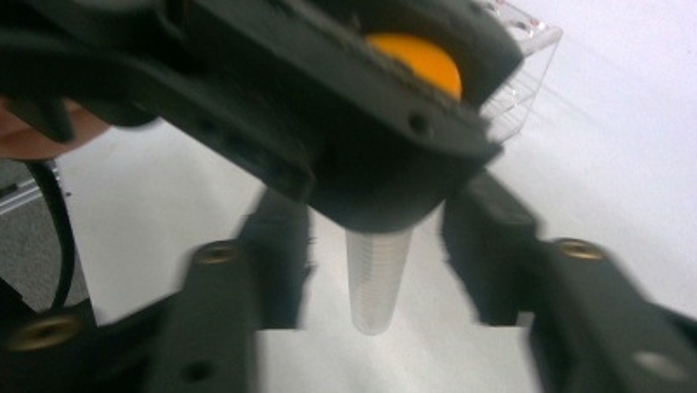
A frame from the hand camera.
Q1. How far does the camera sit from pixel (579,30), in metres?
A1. 0.299

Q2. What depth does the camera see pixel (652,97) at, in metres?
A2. 0.254

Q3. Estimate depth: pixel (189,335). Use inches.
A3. 2.1

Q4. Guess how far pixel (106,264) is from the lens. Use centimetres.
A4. 21.4

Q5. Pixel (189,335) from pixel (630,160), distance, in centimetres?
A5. 26.5

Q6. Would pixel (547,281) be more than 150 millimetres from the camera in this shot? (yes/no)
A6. No.

